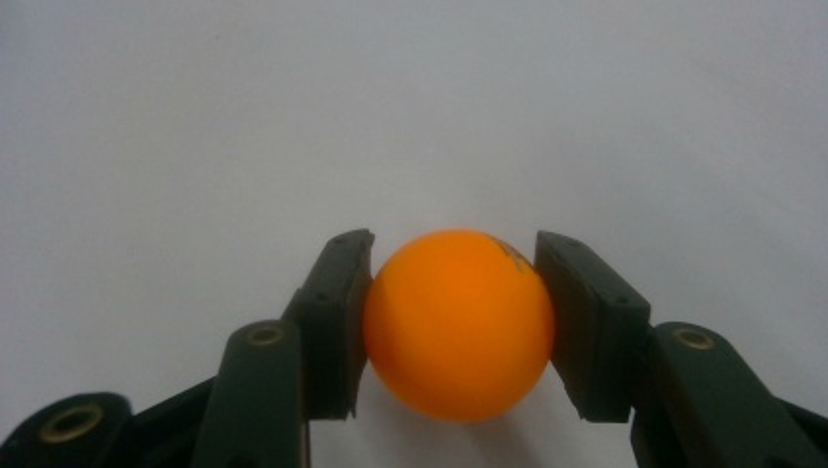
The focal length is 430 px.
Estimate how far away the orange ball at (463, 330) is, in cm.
8.1
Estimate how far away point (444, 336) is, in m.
0.074
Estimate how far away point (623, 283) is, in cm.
7.5
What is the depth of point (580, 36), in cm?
18.5
